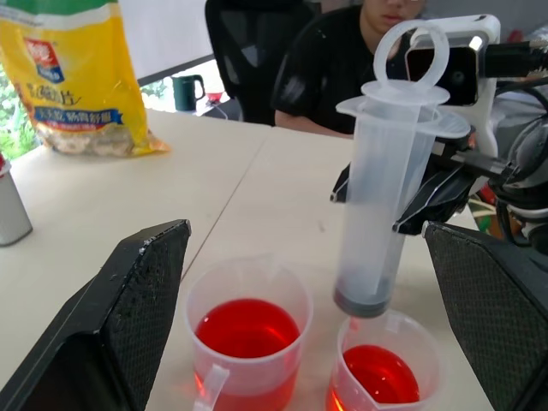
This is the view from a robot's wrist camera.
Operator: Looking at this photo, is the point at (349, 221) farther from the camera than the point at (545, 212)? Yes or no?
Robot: no
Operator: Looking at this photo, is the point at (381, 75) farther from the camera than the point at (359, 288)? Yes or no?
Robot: no
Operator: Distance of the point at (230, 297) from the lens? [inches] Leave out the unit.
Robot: 11.3
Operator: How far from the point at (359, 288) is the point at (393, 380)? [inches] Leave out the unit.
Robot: 4.4
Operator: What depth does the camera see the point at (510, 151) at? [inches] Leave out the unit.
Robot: 10.6
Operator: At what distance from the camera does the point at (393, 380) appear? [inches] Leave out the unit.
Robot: 10.4
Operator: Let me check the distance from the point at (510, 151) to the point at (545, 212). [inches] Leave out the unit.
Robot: 3.9
